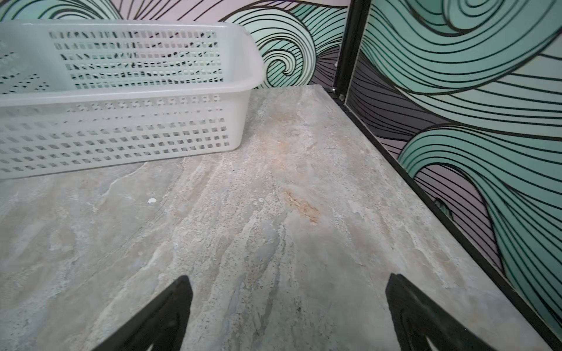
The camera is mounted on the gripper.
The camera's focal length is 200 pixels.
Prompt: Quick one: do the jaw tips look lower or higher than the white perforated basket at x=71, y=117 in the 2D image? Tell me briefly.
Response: The jaw tips are lower in the 2D image.

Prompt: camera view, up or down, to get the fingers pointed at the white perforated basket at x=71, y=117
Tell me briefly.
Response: Camera frame says up.

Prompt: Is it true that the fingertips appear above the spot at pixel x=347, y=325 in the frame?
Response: Yes.

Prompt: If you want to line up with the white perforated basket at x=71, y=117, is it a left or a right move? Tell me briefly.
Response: Left!

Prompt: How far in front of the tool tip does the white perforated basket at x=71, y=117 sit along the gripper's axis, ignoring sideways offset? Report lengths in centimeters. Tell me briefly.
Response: 11.8 centimeters from the fingertips.

